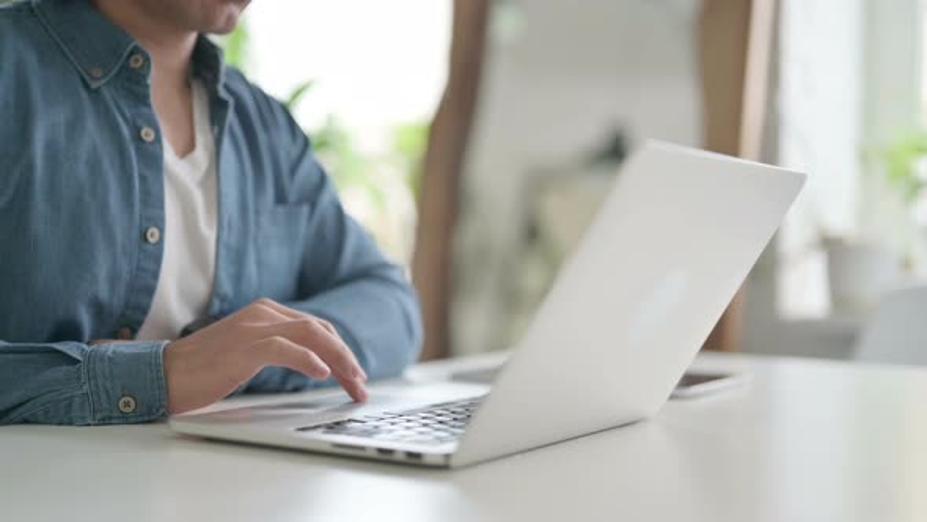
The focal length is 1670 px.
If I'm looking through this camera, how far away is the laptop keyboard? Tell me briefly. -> In this image, the depth of the laptop keyboard is roughly 1.06m.
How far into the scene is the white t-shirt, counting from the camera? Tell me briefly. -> The camera is separated from the white t-shirt by 1.39m.
